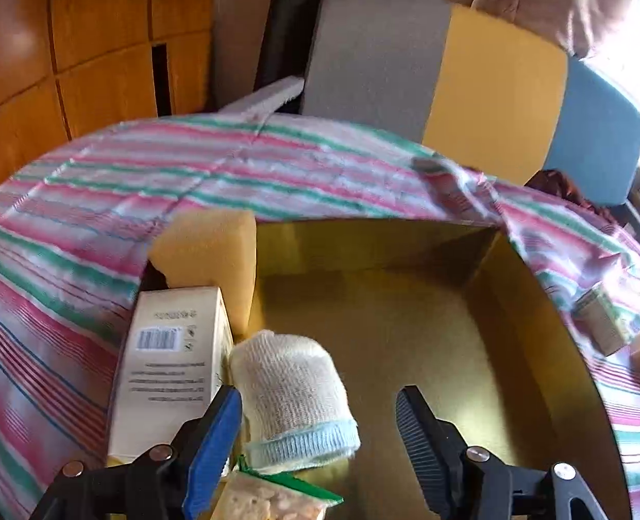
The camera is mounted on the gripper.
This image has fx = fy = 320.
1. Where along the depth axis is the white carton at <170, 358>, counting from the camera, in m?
0.135 meters
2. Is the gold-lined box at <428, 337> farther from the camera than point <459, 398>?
yep
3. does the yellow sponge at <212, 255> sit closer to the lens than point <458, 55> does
yep
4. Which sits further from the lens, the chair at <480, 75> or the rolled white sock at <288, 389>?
the chair
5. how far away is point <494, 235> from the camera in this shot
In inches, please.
9.4 inches
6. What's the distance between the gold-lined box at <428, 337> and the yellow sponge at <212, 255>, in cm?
15.8 centimeters
